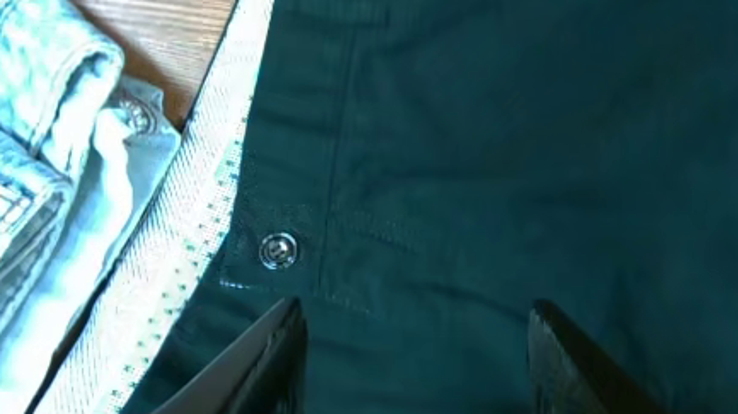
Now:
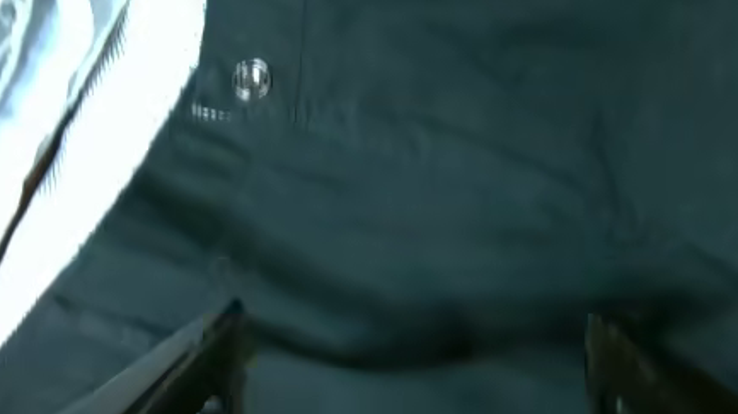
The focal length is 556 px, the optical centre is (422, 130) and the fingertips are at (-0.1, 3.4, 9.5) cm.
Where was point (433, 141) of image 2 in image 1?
[456, 310]
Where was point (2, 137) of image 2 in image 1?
[37, 311]
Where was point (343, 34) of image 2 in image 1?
[368, 207]
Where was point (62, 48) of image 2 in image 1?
[101, 222]
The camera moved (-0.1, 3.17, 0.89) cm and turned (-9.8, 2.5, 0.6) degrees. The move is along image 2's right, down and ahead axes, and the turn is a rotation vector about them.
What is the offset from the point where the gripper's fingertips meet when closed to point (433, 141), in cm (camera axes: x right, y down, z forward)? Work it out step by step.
Same point in image 1: (456, 310)
Lens distortion: small
Corrected for the turn = (456, 310) rotated by (9.8, -2.5, -0.6) degrees = (432, 209)
Disparity in y = 209 - 141 = 68 px
Pixels from centre = 209 - 130 = 79 px
Depth = (focal length * move down - pixels from centre * move ahead) / disparity = (556 * 3.17 - 79 * 0.89) / 68 = (1762.52 - 70.31) / 68 = 1692.21 / 68 = 24.9 cm
Right of the camera = (x - centre x) * depth / focal length = (433 - 422) * 24.9 / 556 = 0.5 cm
Down from the camera = (y - centre y) * depth / focal length = (141 - 130) * 24.9 / 556 = 0.5 cm
From the fingertips = (right, down, depth) - fingertips = (0.5, 0.5, 24.9) - (-0.1, 3.4, 9.5) = (0.6, -2.9, 15.4) cm
Between the fingers? no
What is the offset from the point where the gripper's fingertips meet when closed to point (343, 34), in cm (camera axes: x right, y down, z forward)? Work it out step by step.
Same point in image 1: (368, 207)
Lens distortion: small
Corrected for the turn = (368, 207) rotated by (9.8, -2.5, -0.6) degrees = (344, 112)
Disparity in y = 112 - 34 = 78 px
Pixels from centre = 112 - 130 = -18 px
Depth = (focal length * move down - pixels from centre * move ahead) / disparity = (556 * 3.17 - (-18) * 0.89) / 78 = (1762.52 - (-16.02)) / 78 = 1778.54 / 78 = 22.8 cm
Right of the camera = (x - centre x) * depth / focal length = (343 - 422) * 22.8 / 556 = -3.2 cm
Down from the camera = (y - centre y) * depth / focal length = (34 - 130) * 22.8 / 556 = -3.9 cm
From the fingertips = (right, down, depth) - fingertips = (-3.2, -3.9, 22.8) - (-0.1, 3.4, 9.5) = (-3.1, -7.3, 13.3) cm
Between the fingers? no
